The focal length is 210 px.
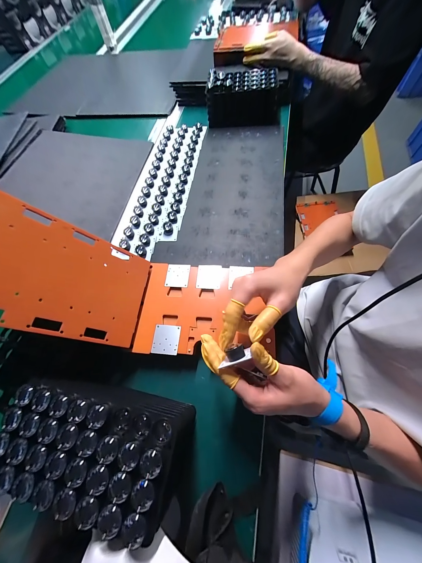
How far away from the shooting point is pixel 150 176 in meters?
0.55

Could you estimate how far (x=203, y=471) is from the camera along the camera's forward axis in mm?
296

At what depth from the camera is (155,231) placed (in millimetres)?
483

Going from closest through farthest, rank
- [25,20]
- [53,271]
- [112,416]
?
[112,416], [53,271], [25,20]

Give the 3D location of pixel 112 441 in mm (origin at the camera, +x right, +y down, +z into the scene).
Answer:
(-102, 166, 216)

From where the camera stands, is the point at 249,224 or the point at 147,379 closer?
the point at 147,379

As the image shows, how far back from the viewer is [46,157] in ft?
1.93

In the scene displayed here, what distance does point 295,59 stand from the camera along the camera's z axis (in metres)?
0.56

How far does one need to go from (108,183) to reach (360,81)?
69.1 centimetres

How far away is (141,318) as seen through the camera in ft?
1.21

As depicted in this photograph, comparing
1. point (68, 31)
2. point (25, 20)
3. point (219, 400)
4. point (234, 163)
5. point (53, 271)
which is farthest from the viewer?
point (68, 31)

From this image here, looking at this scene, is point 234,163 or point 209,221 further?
point 234,163

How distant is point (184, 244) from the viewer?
0.46m

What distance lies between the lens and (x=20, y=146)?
0.60m

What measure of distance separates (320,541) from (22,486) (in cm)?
42.5

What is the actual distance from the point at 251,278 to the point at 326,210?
770 millimetres

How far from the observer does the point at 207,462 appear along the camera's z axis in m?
0.30

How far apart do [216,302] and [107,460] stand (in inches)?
9.57

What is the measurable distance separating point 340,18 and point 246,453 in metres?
1.06

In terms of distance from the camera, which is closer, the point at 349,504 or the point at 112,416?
the point at 112,416

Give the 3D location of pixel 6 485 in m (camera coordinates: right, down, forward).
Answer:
(-0.199, 0.198, 0.202)

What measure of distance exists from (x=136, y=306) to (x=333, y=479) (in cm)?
53.4

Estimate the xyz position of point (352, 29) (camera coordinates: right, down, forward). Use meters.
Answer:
(0.365, -0.650, 0.537)
